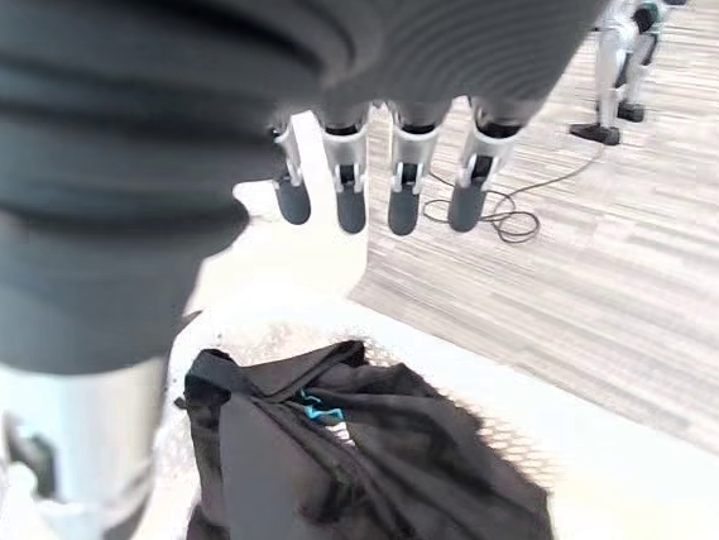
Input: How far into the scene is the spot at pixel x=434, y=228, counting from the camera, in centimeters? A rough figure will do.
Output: 108
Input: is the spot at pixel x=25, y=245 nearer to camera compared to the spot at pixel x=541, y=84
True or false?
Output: true
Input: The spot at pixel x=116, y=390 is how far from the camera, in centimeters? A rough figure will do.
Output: 9
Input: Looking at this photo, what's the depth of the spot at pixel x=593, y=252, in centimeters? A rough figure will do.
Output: 94
